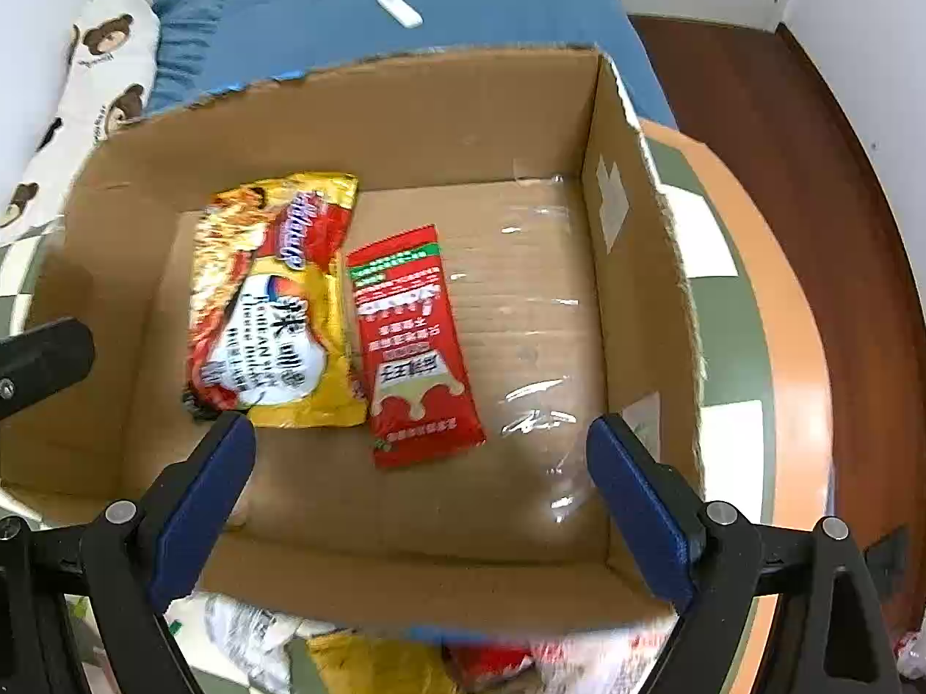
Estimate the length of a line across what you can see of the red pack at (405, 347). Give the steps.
Real size ≈ 5.3 cm
Opposite edges: (363, 358), (455, 336)
Apparent size = √((455 - 363)² + (358 - 336)²) = 95 px
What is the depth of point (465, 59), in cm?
21.4
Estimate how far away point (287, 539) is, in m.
0.22
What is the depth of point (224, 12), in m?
1.00
